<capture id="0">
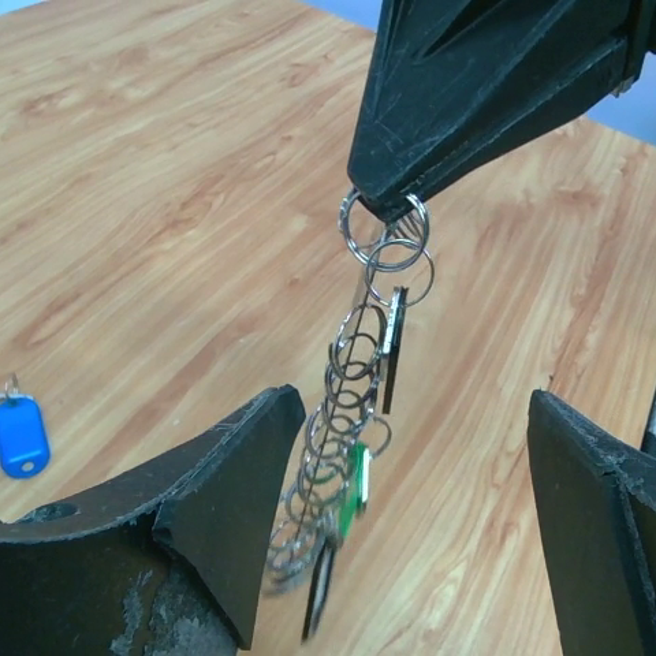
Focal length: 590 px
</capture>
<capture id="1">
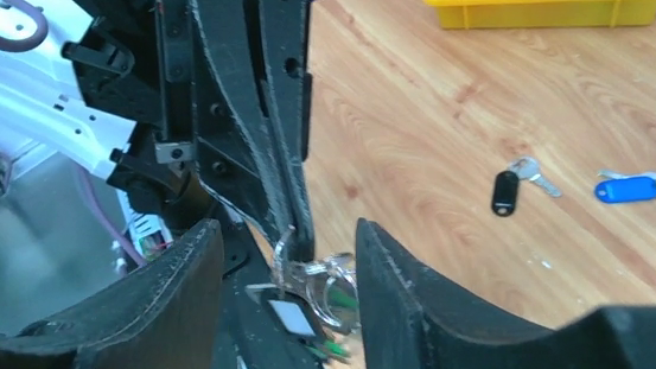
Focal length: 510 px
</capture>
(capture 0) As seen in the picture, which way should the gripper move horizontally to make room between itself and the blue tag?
Right
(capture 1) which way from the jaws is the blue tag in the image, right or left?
Right
